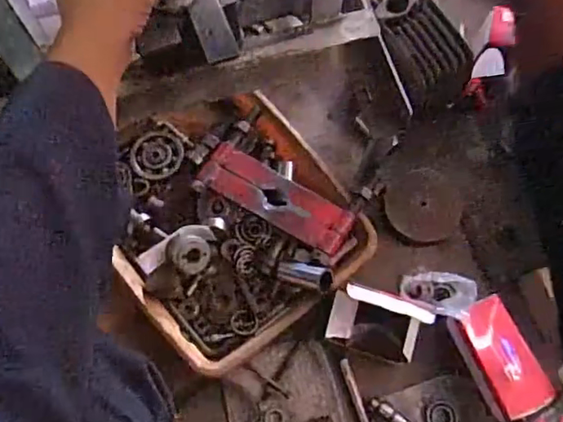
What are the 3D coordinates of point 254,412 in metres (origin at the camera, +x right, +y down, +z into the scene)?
(-0.032, 0.238, 0.656)

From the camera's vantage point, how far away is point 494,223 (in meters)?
0.68

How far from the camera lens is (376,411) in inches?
25.81

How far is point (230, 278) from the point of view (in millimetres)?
702

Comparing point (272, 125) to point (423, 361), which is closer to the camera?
point (423, 361)

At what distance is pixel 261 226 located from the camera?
27.45 inches

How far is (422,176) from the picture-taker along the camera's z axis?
71.5cm

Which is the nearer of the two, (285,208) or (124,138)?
(285,208)

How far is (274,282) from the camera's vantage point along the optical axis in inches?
27.15

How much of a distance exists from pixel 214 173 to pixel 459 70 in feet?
1.06

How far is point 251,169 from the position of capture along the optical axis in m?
0.71

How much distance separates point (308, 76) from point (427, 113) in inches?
7.24

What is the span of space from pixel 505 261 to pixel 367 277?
17.6 centimetres

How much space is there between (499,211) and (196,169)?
0.38 m

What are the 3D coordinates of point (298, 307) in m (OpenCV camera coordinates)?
(0.021, 0.119, 0.682)

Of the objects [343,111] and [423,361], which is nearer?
[423,361]

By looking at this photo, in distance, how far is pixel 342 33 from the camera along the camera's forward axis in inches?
22.93

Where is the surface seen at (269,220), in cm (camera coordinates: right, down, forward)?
(-1.5, 1.2, 68.6)

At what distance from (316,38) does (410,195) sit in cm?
25.0

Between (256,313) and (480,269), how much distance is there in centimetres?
28.7

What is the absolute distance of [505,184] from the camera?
0.67 m
